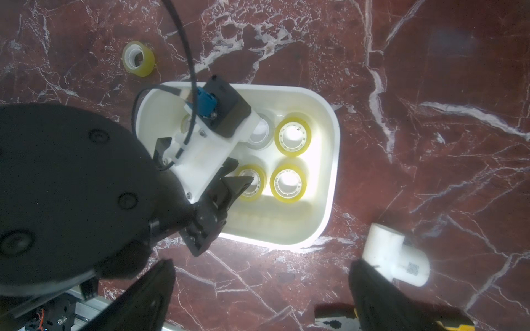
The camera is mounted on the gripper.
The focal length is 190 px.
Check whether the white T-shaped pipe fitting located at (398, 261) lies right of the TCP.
yes
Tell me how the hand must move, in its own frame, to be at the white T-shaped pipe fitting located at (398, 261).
6.1 inches right, 3.8 inches down, 3.1 inches forward
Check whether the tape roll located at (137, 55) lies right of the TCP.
no
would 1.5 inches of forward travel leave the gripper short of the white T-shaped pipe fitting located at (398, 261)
yes
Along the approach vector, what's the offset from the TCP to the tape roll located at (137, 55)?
~11.3 inches
